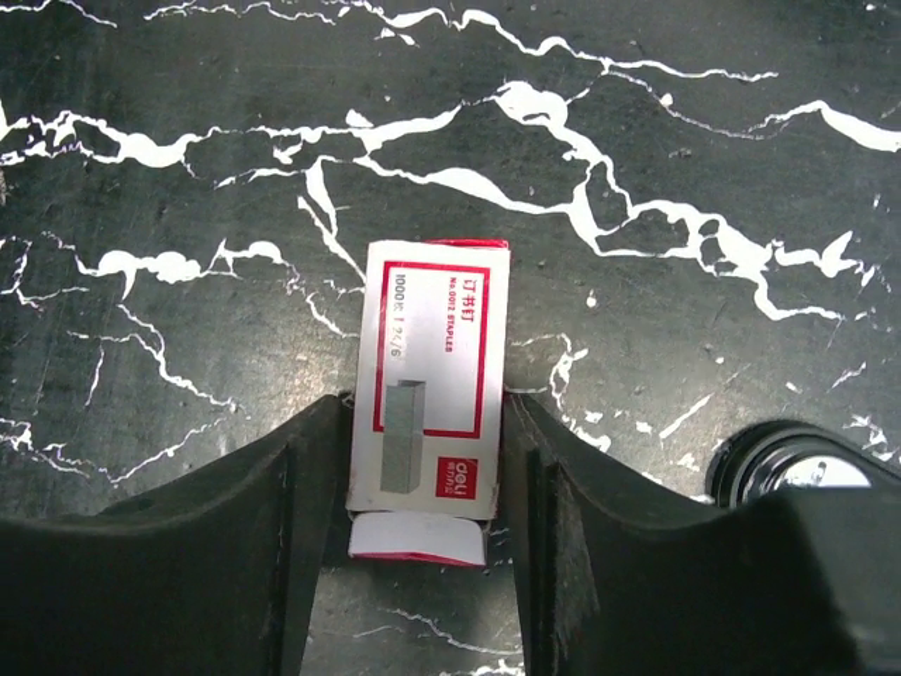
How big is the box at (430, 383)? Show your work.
True span ≈ 7.8 cm
Edge pixels: (417, 557), (442, 241)
Apparent span = √((442 - 417)² + (557 - 241)²) = 317 px
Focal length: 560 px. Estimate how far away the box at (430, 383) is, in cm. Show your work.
Depth = focal length × true span / apparent span = 560 × 7.8 / 317 = 13.8 cm
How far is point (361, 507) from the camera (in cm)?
14.0
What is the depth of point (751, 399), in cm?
15.3
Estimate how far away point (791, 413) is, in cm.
15.3
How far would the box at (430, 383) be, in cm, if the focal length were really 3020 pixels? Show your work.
Depth = focal length × true span / apparent span = 3020 × 7.8 / 317 = 74.3 cm
